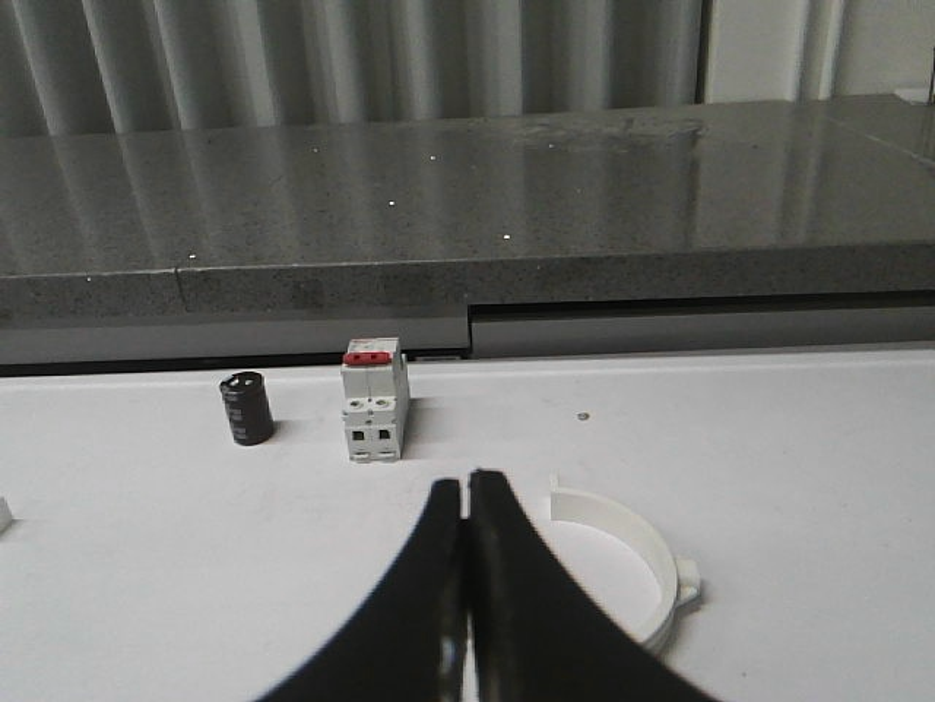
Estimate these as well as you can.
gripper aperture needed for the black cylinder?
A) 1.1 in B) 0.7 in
A)
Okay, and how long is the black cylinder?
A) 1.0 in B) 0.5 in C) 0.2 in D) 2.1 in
D)
